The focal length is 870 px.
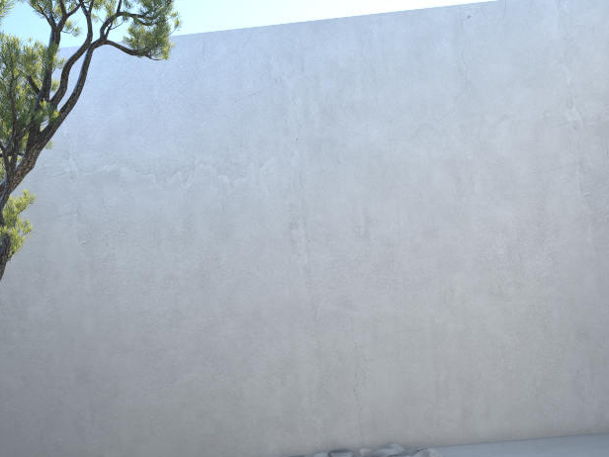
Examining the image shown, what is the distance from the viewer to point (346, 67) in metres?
5.65

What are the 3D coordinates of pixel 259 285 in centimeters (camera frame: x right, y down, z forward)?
(-29, 36, 561)

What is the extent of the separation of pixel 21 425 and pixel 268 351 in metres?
1.70

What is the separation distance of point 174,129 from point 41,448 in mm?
2246

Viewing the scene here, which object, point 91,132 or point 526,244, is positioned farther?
point 91,132

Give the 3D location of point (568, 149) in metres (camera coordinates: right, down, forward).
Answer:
(1.65, -0.49, 5.45)

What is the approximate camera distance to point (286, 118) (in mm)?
5668

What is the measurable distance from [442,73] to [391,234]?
1058 millimetres

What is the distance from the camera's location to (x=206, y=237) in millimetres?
5668

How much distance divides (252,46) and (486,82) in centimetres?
150

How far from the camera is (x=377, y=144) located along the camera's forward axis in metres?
5.59

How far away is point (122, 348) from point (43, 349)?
0.52 m

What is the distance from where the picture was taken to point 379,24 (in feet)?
18.5

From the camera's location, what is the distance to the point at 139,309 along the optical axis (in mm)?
5684

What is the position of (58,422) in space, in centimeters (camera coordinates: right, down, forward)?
(-160, 126, 569)

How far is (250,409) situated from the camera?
5.55m

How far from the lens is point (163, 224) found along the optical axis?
5.71 meters

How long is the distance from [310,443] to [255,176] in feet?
5.71

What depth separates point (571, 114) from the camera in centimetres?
547
